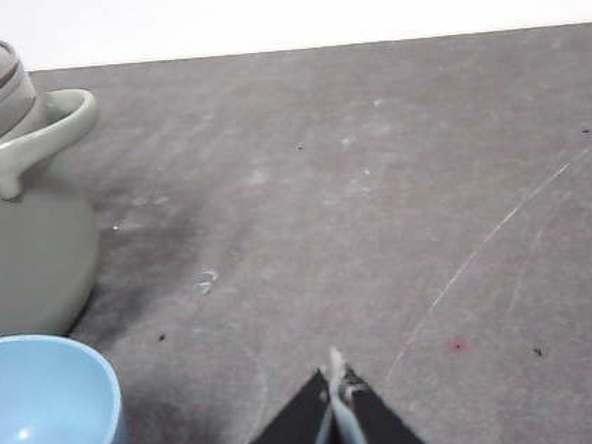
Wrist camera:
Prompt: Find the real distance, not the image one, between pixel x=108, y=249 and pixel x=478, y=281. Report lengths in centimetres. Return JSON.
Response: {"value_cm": 25.0}

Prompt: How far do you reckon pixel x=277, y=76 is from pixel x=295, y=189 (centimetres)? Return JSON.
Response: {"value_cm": 27.6}

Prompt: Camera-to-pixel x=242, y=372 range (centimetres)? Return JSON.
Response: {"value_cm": 31.4}

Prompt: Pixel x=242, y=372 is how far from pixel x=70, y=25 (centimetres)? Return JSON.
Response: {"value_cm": 66.3}

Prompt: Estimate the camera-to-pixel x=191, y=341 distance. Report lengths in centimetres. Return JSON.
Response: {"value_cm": 34.2}

